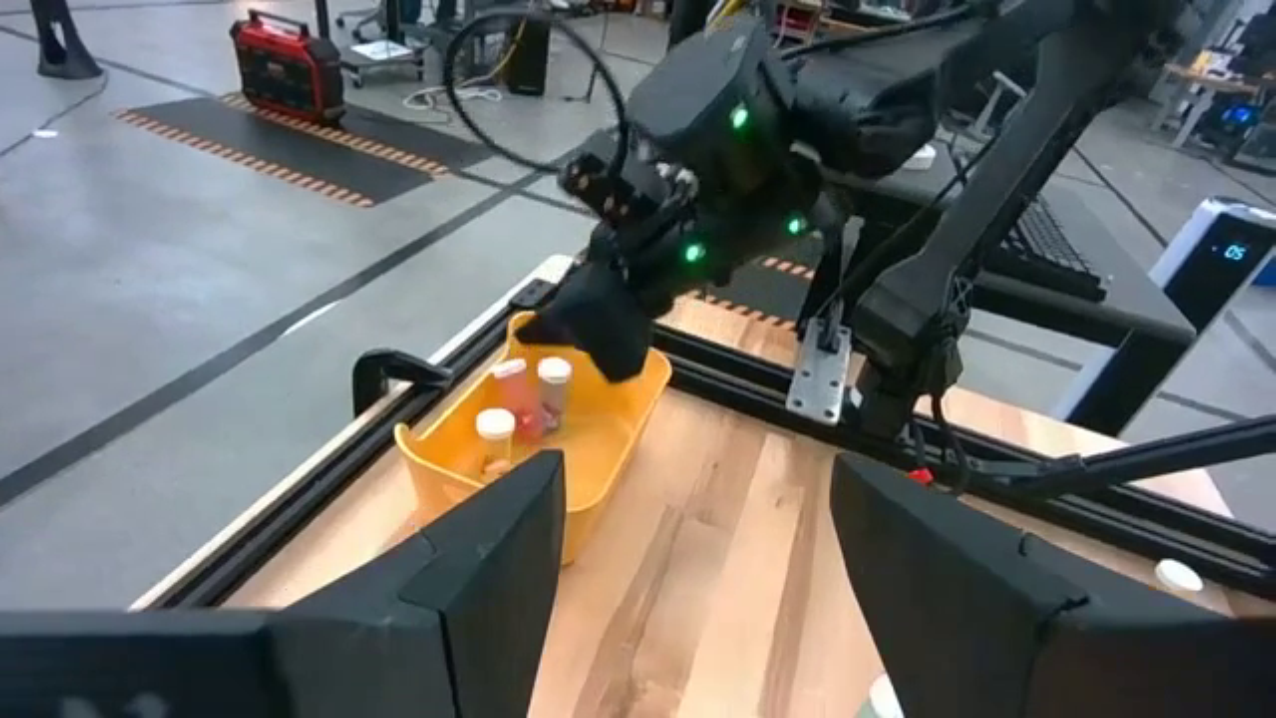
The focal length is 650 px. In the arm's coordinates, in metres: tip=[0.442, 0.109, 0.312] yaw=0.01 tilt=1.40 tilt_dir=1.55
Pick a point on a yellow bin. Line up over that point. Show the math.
Yellow bin: pixel (597, 431)
Going straight down, the gripper lands: below the image
Gap right in the image ~ -0.005 m
Gap up in the image ~ 0.366 m
Image right, in the arm's axes = (cos(yaw), sin(yaw)) = (cos(0.01), sin(0.01)) = (1.000, 0.010)
Image up, in the arm's axes = (-sin(yaw), cos(yaw)) = (-0.010, 1.000)
Move = gap right * image right + gap up * image up = -0.005 * (1.000, 0.010) + 0.366 * (-0.010, 1.000) = (-0.009, 0.366) m
Goal = tip + move = (0.442, 0.109) + (-0.009, 0.366) = (0.433, 0.475) m
Distance to move = sqrt((-0.009)**2 + 0.366**2) = 0.366 m
Lined up already (within 0.02 m)? 0.366 >= 0.02, so no
